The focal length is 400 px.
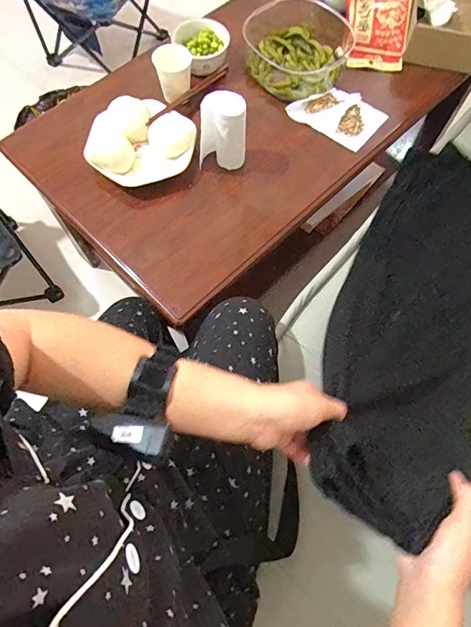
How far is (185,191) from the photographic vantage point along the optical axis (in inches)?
29.40

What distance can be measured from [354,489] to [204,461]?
0.211m

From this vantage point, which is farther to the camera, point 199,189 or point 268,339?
point 199,189

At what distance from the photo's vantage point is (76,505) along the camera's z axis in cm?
22.9

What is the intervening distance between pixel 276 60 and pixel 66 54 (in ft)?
2.795

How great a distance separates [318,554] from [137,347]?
0.471 meters

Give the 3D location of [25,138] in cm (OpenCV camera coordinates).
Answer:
(-39.1, -32.6, 76.5)

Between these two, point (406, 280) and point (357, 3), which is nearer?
point (406, 280)

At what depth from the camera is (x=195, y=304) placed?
2.218 feet

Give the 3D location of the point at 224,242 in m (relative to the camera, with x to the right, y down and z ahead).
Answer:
(-0.019, -0.124, 0.713)

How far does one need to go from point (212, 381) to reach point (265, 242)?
398 millimetres

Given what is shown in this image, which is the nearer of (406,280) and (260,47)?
(406,280)

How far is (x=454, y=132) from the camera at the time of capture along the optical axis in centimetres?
88.1

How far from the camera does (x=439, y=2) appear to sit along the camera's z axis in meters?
0.875

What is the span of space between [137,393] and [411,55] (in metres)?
0.930

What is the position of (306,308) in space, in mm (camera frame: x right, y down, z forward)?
(131, -9, 736)

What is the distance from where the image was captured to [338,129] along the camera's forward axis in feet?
2.595

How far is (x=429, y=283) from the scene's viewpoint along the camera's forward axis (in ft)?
2.333

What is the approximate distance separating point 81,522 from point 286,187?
0.658m

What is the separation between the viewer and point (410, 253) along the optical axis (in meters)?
0.741

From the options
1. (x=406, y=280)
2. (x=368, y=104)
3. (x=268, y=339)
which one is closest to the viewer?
(x=268, y=339)

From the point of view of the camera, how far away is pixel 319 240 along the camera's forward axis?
1.076 meters

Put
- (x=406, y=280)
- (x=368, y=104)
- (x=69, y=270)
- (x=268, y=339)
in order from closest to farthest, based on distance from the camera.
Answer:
1. (x=268, y=339)
2. (x=406, y=280)
3. (x=368, y=104)
4. (x=69, y=270)
